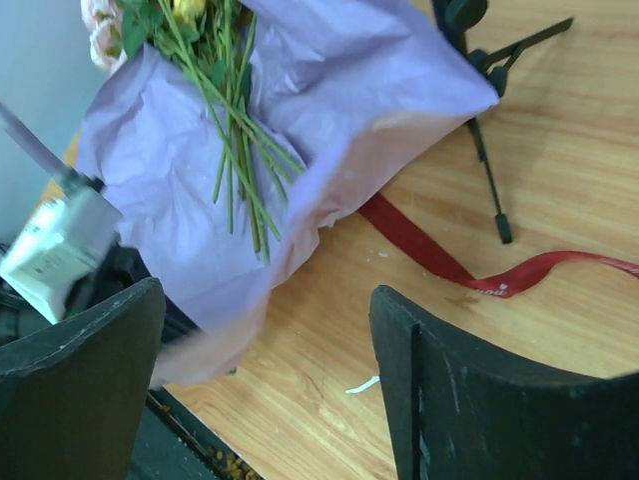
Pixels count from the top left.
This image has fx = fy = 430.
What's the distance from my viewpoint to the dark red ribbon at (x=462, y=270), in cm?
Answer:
Approximately 34.0 cm.
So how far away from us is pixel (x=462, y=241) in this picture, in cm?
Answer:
Approximately 34.8 cm.
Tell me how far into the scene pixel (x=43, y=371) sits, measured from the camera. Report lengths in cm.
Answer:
Approximately 7.2 cm.
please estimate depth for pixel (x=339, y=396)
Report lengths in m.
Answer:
Approximately 0.349 m.
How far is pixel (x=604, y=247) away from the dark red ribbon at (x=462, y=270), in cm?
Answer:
Approximately 9.2 cm.
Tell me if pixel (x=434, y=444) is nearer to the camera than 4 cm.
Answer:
No.
